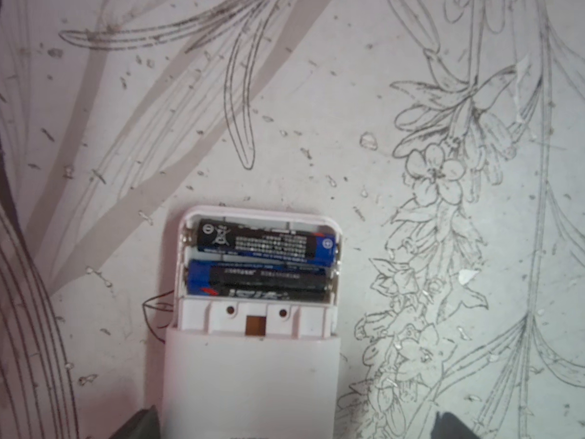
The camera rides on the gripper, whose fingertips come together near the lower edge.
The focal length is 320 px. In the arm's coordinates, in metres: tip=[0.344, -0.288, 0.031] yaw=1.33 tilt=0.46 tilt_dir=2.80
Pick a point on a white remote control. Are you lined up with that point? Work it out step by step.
White remote control: at (250, 415)
Spot straight below the gripper: (290, 426)
Error right in the image ≈ -0.012 m
Error up in the image ≈ 0.004 m
Image right, in the arm's axes = (cos(yaw), sin(yaw)) = (cos(1.33), sin(1.33)) = (0.238, 0.971)
Image up, in the arm's axes = (-sin(yaw), cos(yaw)) = (-0.971, 0.238)
Move = error right * image right + error up * image up = -0.012 * (0.238, 0.971) + 0.004 * (-0.971, 0.238) = (-0.007, -0.011) m
Target = tip + move = (0.344, -0.288) + (-0.007, -0.011) = (0.337, -0.299) m
Distance to move = sqrt((-0.007)^2 + (-0.011)^2) = 0.013 m
Lined up (within 0.02 m)? 0.013 < 0.02, so yes
